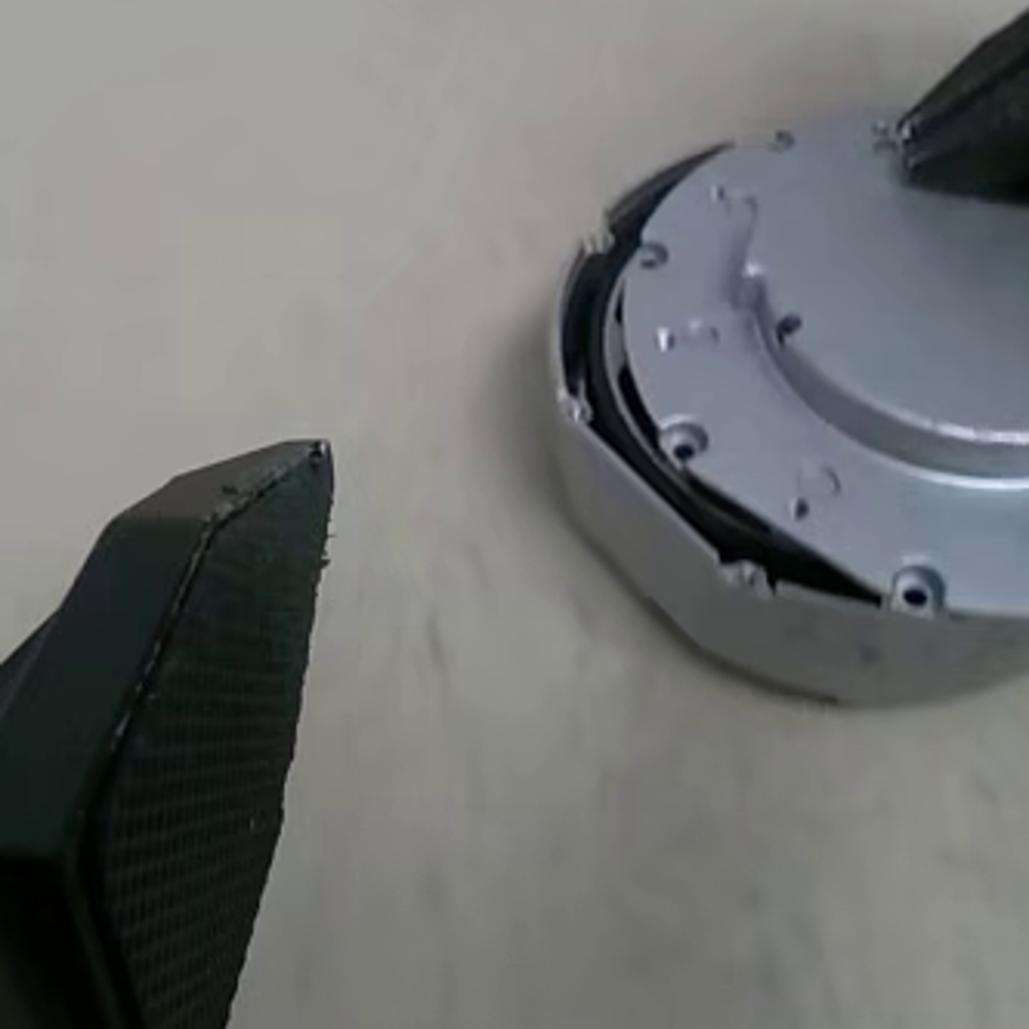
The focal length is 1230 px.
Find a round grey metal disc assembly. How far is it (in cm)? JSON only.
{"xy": [826, 366], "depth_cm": 14.4}
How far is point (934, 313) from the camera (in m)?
0.149
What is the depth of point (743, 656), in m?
0.153
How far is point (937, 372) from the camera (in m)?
0.143
